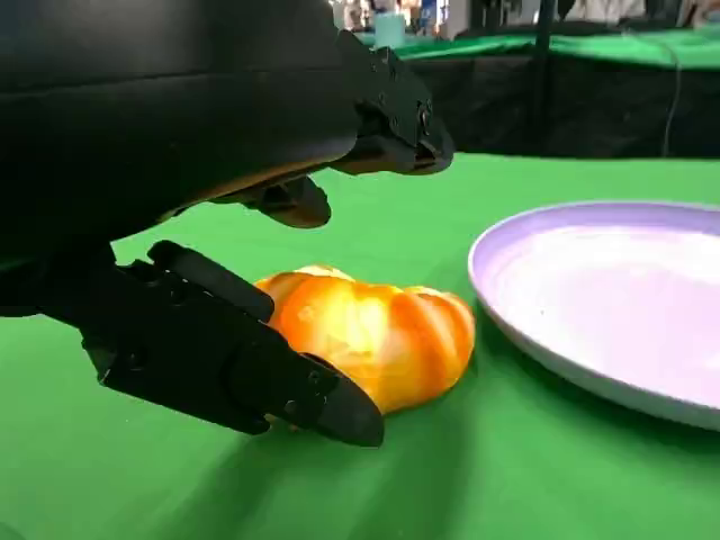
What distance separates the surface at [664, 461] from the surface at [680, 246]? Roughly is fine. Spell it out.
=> Seventeen centimetres
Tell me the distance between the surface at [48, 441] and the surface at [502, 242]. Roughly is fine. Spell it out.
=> Twenty-five centimetres
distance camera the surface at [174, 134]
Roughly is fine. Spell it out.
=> Six centimetres
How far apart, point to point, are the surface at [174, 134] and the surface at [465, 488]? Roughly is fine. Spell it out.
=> Fourteen centimetres
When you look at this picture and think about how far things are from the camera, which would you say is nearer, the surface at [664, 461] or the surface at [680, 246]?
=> The surface at [664, 461]
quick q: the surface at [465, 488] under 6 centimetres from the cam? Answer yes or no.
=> No
